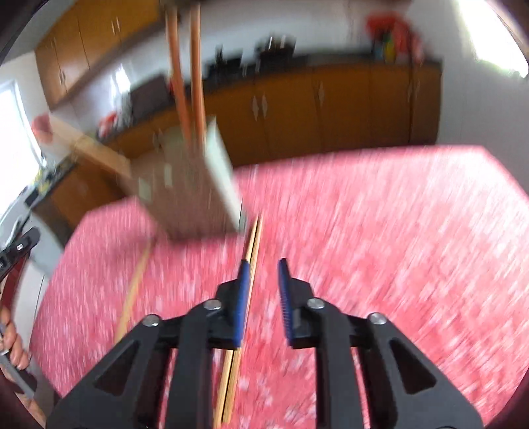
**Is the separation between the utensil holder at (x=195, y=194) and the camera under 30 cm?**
Yes.

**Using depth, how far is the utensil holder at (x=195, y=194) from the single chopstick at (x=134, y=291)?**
~17.5 cm.

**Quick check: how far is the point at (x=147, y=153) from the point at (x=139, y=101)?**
~65.8 cm.

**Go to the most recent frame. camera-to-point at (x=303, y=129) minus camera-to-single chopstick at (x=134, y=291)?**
~104.2 cm.

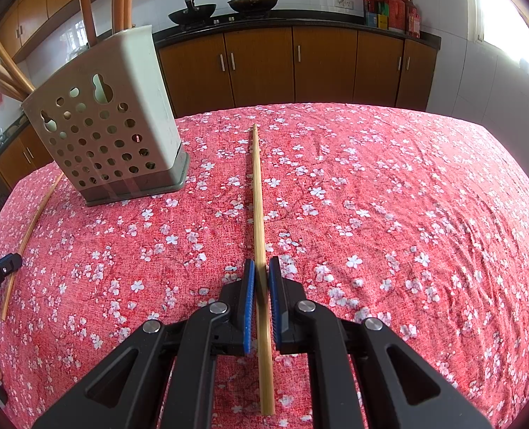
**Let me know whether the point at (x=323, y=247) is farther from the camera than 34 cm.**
No.

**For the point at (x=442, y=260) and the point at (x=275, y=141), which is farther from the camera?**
The point at (x=275, y=141).

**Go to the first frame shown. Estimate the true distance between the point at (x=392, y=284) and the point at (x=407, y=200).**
~14.4 cm.

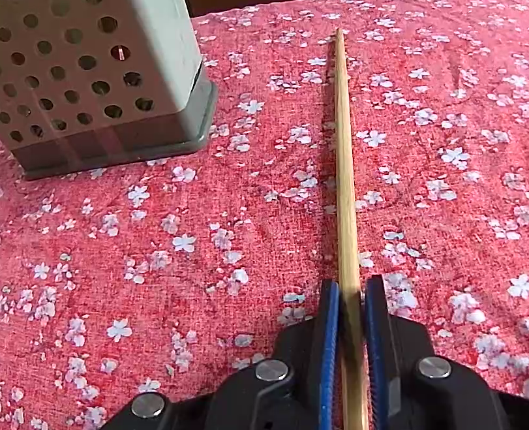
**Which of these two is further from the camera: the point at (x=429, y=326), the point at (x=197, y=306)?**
The point at (x=197, y=306).

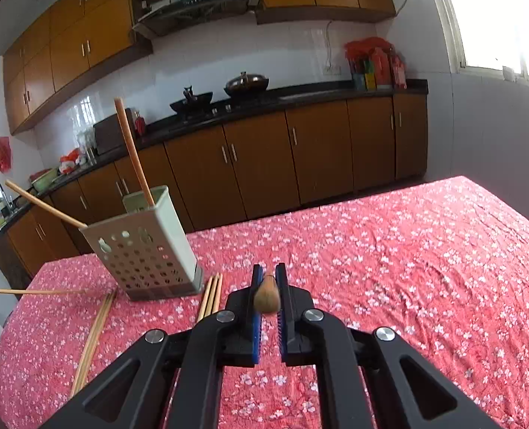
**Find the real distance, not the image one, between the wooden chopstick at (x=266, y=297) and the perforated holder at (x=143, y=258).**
~23.8 cm.

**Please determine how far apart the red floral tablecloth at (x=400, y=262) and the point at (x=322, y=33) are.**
~202.4 cm.

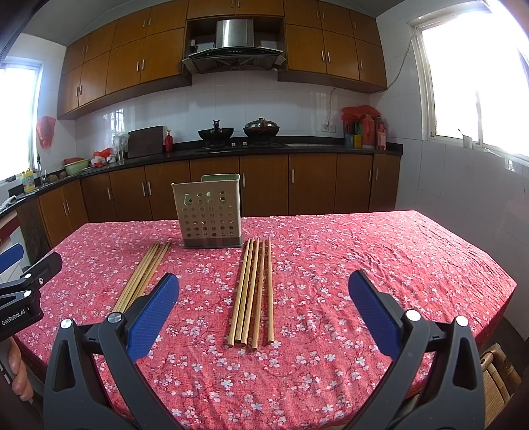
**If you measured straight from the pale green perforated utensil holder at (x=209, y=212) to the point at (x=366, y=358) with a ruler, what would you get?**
~35.3 cm.

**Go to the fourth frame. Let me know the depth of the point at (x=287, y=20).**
~135.0 cm.

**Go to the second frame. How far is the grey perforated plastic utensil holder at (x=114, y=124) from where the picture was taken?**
~12.1 cm.

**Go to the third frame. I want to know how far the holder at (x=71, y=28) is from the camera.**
~13.9 cm.

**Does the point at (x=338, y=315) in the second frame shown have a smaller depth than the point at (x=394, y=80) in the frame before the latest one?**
Yes.

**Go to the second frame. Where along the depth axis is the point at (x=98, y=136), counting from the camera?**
~12.5 cm.

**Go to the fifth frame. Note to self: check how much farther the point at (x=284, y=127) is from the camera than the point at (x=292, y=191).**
~33.1 cm.

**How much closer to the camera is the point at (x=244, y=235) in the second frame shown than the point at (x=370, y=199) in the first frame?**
12.1 cm.

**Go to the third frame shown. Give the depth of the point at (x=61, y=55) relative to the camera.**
~15.0 cm.

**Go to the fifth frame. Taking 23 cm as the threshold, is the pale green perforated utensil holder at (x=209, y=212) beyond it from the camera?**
Yes.

